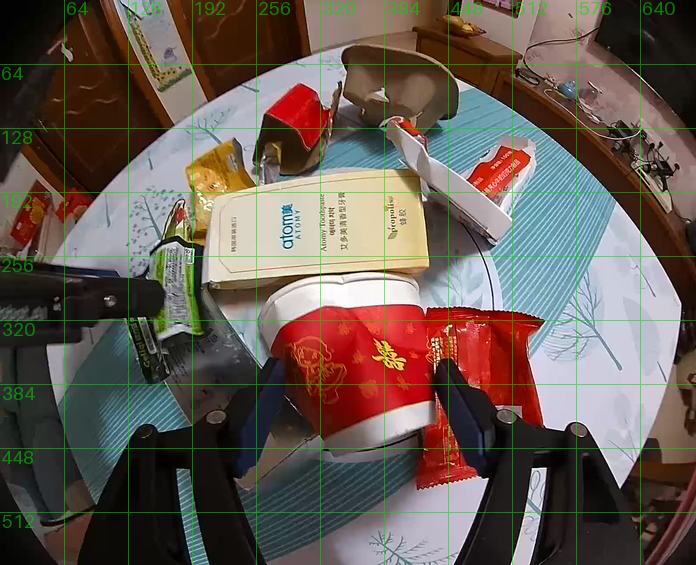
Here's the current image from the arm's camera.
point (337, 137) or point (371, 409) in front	point (371, 409)
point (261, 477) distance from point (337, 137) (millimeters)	235
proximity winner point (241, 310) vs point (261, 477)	point (261, 477)
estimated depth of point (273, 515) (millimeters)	111
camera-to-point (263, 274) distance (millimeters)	106
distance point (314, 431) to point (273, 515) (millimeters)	70
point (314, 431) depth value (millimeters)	113
